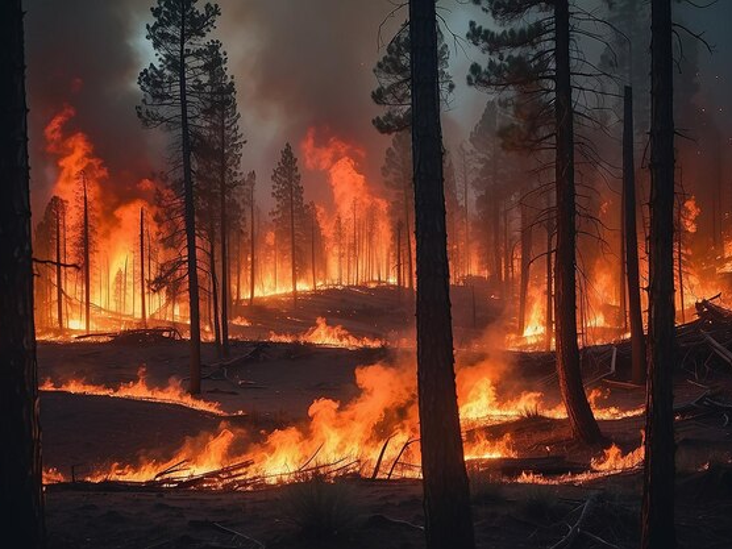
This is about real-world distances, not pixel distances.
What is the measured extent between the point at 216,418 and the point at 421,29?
48.0ft

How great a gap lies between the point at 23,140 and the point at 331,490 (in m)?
5.07

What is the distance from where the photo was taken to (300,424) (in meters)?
16.7

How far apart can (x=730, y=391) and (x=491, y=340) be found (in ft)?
77.2

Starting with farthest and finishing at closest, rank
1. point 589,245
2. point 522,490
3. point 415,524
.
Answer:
point 589,245 > point 522,490 > point 415,524

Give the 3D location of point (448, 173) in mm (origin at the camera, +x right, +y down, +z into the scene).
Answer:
(10174, -12558, 70532)

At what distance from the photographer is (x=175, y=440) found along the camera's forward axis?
15.2 metres

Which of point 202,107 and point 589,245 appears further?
point 589,245

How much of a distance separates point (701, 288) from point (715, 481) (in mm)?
41966

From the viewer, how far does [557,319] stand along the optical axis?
11995 millimetres

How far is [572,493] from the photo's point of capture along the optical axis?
26.5 ft

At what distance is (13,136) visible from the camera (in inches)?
221

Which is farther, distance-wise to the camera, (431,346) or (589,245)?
(589,245)

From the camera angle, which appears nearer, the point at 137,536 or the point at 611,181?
the point at 137,536

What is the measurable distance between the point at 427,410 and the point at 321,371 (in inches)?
872

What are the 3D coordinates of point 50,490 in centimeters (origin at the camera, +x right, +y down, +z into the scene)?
(-538, 369, 950)

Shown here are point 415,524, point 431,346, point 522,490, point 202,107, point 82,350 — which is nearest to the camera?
point 431,346

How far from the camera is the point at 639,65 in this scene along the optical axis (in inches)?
1957

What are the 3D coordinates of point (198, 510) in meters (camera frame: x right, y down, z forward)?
(-2.34, 3.28, 7.82)

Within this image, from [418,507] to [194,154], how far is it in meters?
18.3

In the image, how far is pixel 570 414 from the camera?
12.0 m

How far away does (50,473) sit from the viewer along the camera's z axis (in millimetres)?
11955

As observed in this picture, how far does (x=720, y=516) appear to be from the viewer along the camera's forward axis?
725 centimetres
